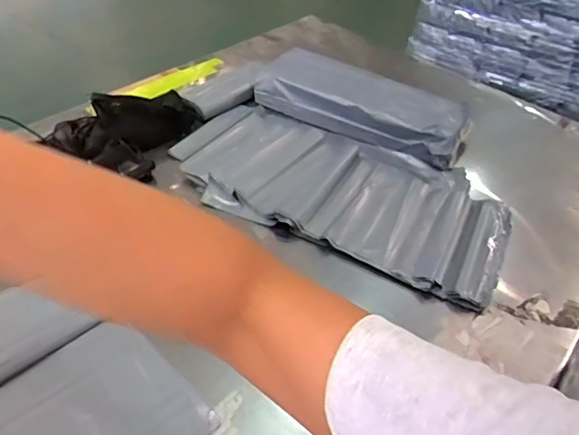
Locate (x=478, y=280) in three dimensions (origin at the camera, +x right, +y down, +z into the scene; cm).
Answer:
(41.8, 13.8, 116.7)

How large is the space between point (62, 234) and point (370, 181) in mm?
1152

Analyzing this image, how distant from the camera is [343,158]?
57.19 inches

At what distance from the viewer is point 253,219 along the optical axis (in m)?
1.250

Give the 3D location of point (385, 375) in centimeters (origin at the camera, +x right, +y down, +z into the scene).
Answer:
(4.6, 7.5, 25.1)

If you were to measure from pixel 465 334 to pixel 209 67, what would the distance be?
3.949 ft

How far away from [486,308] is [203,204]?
68.9 cm

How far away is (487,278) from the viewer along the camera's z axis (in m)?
1.174

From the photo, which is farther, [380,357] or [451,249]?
[451,249]

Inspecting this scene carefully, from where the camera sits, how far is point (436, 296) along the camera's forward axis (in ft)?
3.757

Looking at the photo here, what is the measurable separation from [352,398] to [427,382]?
0.120ft

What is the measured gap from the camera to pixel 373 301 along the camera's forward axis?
1.178 metres

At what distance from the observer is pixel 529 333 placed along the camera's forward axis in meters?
1.096

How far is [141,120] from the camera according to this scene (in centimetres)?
145.0

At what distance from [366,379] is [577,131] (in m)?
1.938

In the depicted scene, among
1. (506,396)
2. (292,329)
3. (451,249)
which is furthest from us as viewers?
(451,249)

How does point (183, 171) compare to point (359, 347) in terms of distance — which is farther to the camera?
point (183, 171)

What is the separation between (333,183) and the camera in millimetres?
1371

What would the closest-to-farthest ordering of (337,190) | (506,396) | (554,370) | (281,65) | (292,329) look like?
1. (506,396)
2. (292,329)
3. (554,370)
4. (337,190)
5. (281,65)

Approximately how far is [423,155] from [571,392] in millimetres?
745

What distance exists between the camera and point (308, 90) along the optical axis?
161.3 cm

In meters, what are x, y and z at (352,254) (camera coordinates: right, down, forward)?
(0.144, 0.084, 1.202)

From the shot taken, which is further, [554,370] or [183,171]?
[183,171]
